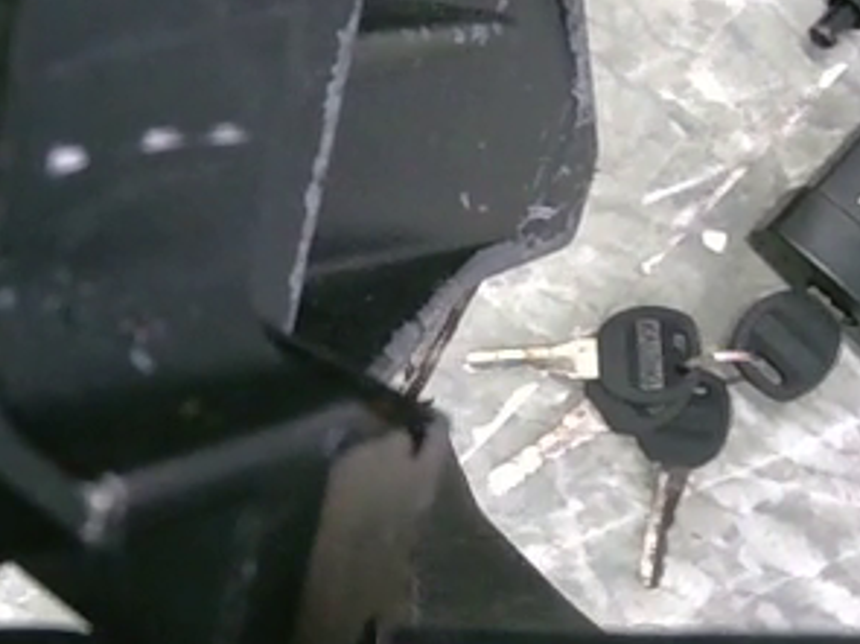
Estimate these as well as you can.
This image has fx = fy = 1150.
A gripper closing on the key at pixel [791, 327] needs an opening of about 0.029 metres.
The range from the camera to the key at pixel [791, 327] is 0.307 metres.
